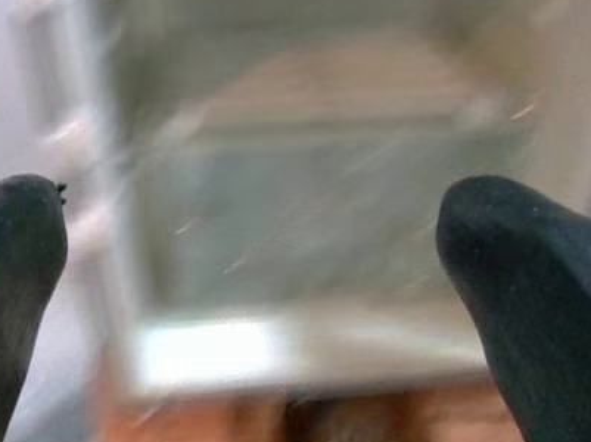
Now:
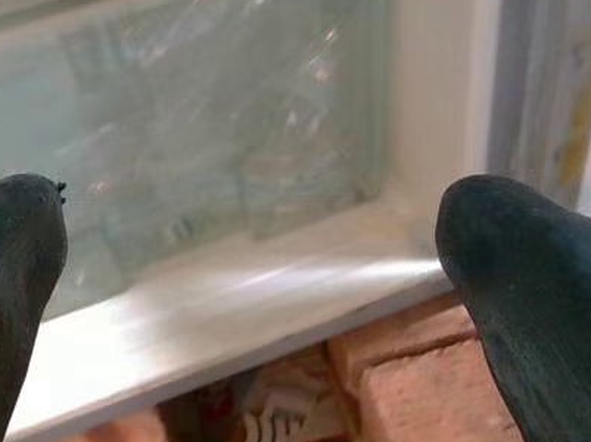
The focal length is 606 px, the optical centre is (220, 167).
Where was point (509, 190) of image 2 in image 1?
on the gripper
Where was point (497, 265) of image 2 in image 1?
on the gripper
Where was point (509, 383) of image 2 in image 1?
on the gripper
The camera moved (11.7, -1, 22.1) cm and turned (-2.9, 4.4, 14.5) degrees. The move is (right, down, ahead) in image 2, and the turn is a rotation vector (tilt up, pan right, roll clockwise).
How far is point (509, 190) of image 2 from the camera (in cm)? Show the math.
Match in image 1: it moves with the camera, so can't triangulate
Depth ≈ 8.4 cm
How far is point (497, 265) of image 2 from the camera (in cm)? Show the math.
Match in image 1: it moves with the camera, so can't triangulate
Depth ≈ 8.3 cm
